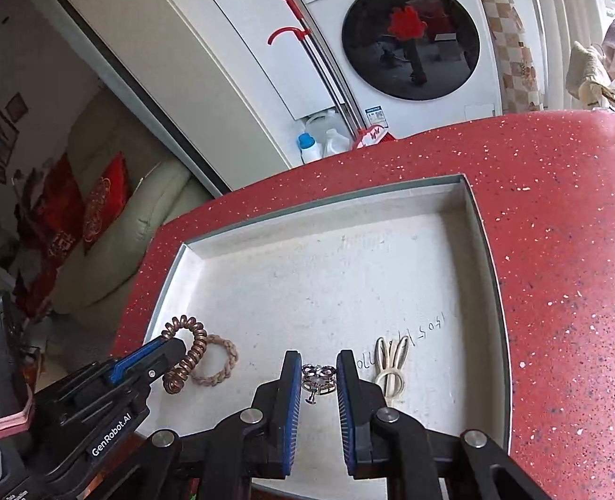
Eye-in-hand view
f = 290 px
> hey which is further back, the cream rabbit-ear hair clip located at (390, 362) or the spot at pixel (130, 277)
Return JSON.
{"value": "spot at pixel (130, 277)"}
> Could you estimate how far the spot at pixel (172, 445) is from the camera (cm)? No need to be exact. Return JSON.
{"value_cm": 6}
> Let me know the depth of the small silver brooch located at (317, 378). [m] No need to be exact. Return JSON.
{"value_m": 0.13}
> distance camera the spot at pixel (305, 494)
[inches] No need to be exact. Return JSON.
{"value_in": 4}
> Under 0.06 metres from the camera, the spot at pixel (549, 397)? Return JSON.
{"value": false}
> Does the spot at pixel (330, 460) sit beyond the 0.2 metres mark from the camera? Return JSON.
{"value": false}
